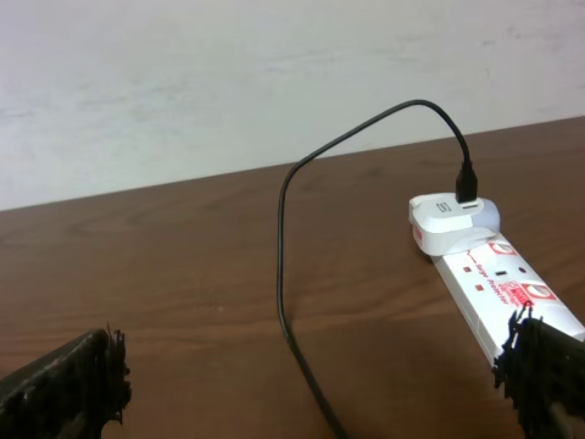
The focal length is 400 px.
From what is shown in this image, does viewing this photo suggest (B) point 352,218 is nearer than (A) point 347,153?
Yes

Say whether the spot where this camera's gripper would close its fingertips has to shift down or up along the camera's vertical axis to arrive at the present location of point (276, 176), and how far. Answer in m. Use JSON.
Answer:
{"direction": "up", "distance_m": 0.099}

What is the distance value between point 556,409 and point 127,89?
608 millimetres

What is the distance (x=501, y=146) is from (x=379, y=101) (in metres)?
0.184

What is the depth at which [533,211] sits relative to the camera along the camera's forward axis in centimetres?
40.9

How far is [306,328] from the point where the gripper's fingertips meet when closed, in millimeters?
239

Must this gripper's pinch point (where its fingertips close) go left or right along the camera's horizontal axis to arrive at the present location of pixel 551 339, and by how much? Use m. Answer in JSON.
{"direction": "right", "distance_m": 0.048}

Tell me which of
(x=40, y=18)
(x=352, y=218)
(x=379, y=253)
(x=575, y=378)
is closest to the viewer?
(x=575, y=378)

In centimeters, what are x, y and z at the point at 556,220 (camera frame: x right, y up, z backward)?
(26.8, -0.1, -39.0)

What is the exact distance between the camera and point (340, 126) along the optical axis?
598 millimetres

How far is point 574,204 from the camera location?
40.6 centimetres

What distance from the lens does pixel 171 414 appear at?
28.3 cm

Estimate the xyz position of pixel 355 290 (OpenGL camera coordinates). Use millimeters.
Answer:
(57, -64, -355)

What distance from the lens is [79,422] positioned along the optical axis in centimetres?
8.3

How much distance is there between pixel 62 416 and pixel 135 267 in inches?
15.59

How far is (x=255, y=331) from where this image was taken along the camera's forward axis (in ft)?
1.100

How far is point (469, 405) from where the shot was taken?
0.811ft

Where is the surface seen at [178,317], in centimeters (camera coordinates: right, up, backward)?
(-10.4, -9.0, -36.8)

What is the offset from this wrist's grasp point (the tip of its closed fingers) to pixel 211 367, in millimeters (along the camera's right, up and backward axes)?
(-66, -81, -216)

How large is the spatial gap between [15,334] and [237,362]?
239mm

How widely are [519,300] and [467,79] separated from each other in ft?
1.315

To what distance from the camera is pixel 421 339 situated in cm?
29.7

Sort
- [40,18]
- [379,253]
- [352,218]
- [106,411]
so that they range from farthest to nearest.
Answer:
[40,18], [352,218], [379,253], [106,411]

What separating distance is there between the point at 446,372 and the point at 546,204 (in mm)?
253

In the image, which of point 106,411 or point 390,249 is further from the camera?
point 390,249

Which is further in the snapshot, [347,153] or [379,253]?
[347,153]

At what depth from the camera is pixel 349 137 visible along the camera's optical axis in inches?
23.72
